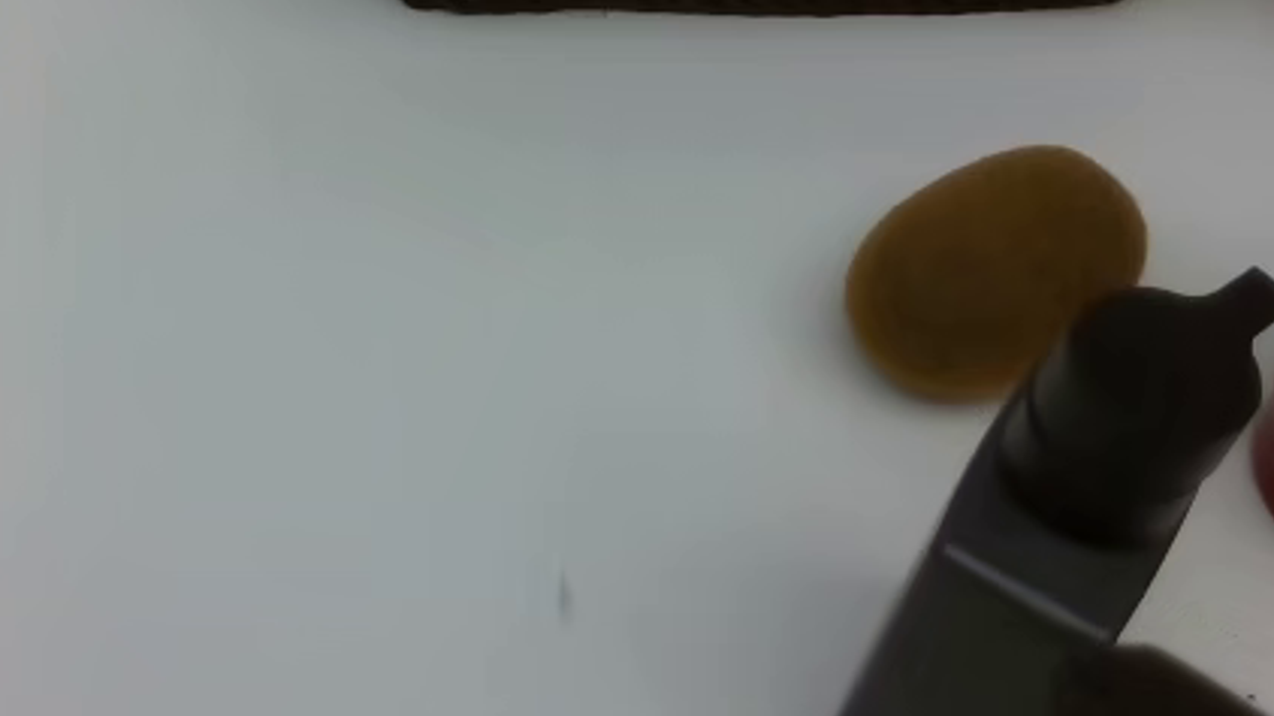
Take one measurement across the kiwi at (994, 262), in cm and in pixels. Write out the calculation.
Real size ≈ 7.8 cm
Edge pixels: (874, 366), (1100, 171)
Size in the image = √((1100 − 874)² + (366 − 171)²) = 298 px
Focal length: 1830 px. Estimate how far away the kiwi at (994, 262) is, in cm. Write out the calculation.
Depth = focal length × real size / size in the image = 1830 × 7.8 / 298 = 47.9 cm
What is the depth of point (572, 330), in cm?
52.4
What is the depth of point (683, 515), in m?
0.485
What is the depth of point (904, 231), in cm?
49.6
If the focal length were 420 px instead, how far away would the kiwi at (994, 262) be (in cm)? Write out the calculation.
Depth = focal length × real size / size in the image = 420 × 7.8 / 298 = 11.0 cm
